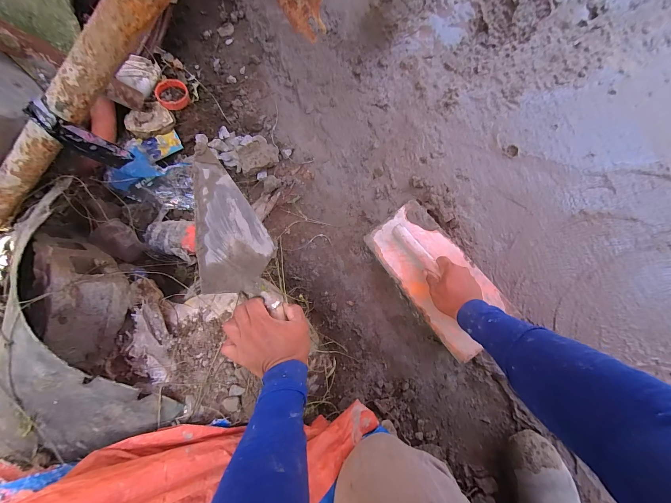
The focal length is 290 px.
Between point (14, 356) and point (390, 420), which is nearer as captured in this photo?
point (14, 356)

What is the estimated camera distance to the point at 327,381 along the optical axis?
61.6 cm

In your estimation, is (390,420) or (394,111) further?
(394,111)

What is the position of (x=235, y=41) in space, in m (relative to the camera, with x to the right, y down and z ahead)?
(-0.274, -0.574, 0.780)

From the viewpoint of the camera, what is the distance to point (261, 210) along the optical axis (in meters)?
0.702

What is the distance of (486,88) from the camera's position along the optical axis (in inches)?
26.66

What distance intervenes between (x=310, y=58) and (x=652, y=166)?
32.47 inches

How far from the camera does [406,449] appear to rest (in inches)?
17.45

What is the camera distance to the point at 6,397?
1.191ft

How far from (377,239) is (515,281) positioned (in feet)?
1.042

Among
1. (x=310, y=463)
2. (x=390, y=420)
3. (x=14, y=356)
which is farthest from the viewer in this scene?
(x=390, y=420)

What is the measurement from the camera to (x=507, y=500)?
22.44 inches

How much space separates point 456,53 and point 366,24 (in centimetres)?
24.5

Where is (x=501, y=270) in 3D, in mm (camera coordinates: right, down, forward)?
(371, 43, 637)

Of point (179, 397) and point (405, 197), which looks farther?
point (405, 197)

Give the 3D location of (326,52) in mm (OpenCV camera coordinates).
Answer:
(-22, -506, 725)

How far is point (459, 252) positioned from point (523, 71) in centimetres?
47.2

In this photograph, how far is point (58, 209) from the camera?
2.194 feet

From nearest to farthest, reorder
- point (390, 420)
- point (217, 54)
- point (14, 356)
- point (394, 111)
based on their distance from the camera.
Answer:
point (14, 356) < point (390, 420) < point (394, 111) < point (217, 54)

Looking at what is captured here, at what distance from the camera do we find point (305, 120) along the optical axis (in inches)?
29.00

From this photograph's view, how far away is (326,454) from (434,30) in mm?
995

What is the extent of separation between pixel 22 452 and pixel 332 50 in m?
0.948

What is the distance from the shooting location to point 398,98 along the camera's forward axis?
0.701 m
